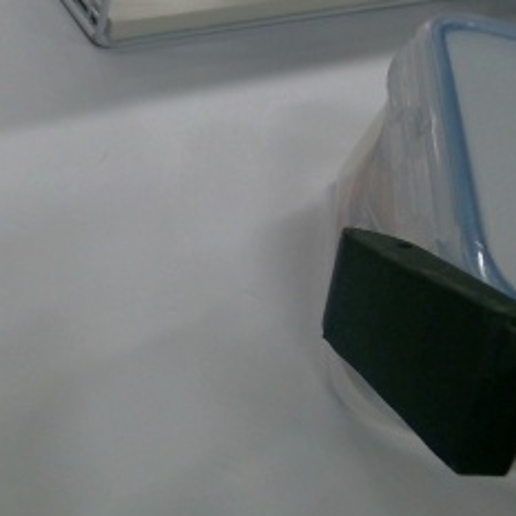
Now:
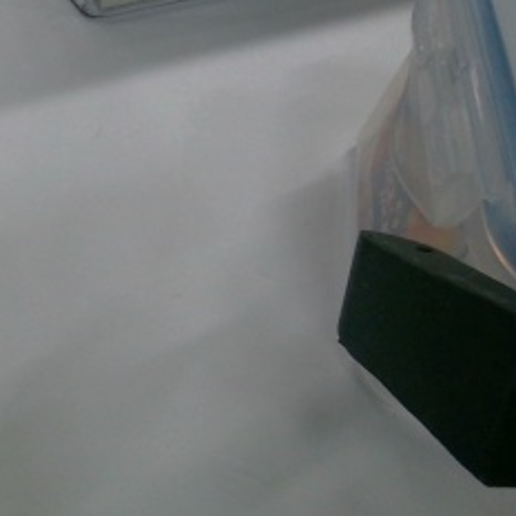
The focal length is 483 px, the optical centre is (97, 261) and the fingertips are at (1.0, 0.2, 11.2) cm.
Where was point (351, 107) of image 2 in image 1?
[334, 145]
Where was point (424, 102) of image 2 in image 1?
[394, 151]
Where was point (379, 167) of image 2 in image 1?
[356, 202]
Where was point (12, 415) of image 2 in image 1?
[16, 419]
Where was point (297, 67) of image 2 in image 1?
[288, 106]
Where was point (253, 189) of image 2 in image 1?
[243, 215]
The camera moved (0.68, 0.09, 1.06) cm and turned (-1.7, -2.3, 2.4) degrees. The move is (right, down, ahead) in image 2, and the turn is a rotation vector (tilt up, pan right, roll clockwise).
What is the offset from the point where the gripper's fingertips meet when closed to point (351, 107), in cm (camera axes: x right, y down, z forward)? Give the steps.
Match in image 1: (334, 145)
Lens distortion: small
Without the rotation = (334, 145) rotated by (1.7, 2.3, -2.4) degrees = (355, 117)
Parallax in y = 117 - 107 = 10 px
Pixels from centre = 117 - 261 = -144 px
Depth = (focal length * move down - pixels from centre * move ahead) / parallax = (483 * 0.09 - (-144) * 1.06) / 10 = (43.47 - (-152.64)) / 10 = 196.11 / 10 = 19.6 cm
Right of the camera = (x - centre x) * depth / focal length = (351 - 97) * 19.6 / 483 = 10.3 cm
Down from the camera = (y - centre y) * depth / focal length = (107 - 261) * 19.6 / 483 = -6.2 cm
From the fingertips = (right, down, depth) - fingertips = (10.3, -6.2, 19.6) - (1.0, 0.2, 11.2) = (9.3, -6.4, 8.4) cm
Between the fingers? no
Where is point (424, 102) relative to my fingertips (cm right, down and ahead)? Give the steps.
Match in image 1: (394, 151)
Lens distortion: small
Without the rotation = (394, 151) rotated by (1.7, 2.3, -2.4) degrees = (418, 120)
Parallax in y = 120 - 102 = 18 px
Pixels from centre = 120 - 261 = -141 px
Depth = (focal length * move down - pixels from centre * move ahead) / parallax = (483 * 0.09 - (-141) * 1.06) / 18 = (43.47 - (-149.46)) / 18 = 192.93 / 18 = 10.7 cm
Right of the camera = (x - centre x) * depth / focal length = (424 - 97) * 10.7 / 483 = 7.2 cm
Down from the camera = (y - centre y) * depth / focal length = (102 - 261) * 10.7 / 483 = -3.5 cm
From the fingertips = (right, down, depth) - fingertips = (7.2, -3.5, 10.7) - (1.0, 0.2, 11.2) = (6.2, -3.7, -0.5) cm
Between the fingers? no
